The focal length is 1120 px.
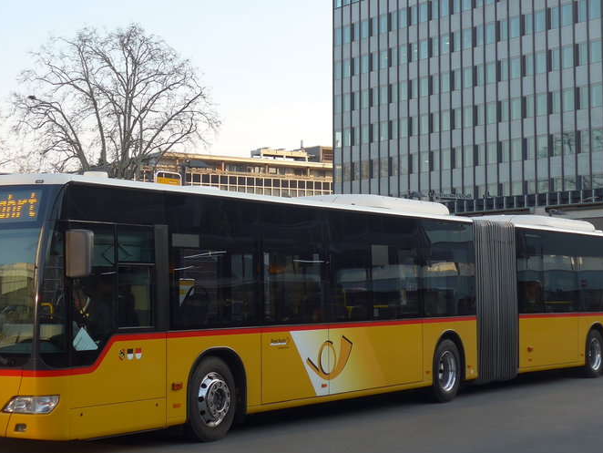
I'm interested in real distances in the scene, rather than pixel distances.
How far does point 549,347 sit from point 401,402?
4246 mm

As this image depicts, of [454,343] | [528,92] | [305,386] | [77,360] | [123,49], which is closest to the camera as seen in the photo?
[77,360]

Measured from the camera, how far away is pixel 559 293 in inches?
824

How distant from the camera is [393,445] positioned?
1245 cm

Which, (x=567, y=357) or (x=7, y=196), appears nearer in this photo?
(x=7, y=196)

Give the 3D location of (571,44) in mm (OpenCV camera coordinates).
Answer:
(17989, -12152, 74924)

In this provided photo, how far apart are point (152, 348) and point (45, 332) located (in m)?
1.44

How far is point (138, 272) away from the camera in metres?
11.7

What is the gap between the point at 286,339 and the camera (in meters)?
13.8

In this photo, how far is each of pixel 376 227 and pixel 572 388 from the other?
19.3 ft

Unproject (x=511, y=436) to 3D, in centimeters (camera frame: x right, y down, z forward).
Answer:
(244, 243, 1323)

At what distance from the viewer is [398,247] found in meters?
16.5

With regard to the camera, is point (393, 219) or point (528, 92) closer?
point (393, 219)

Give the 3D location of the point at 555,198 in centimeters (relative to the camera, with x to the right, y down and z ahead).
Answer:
(1689, -190, 7528)

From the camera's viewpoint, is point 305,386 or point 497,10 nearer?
point 305,386

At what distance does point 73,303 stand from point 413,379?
23.3 feet

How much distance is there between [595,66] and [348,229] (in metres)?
62.1

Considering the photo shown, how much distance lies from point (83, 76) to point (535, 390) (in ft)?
144

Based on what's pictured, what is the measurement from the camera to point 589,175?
243ft

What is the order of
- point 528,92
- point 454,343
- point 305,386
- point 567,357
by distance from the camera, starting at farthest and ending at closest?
point 528,92, point 567,357, point 454,343, point 305,386

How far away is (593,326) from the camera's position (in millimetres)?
22230

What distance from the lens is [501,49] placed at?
79475 mm

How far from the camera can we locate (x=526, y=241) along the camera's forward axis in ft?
65.6
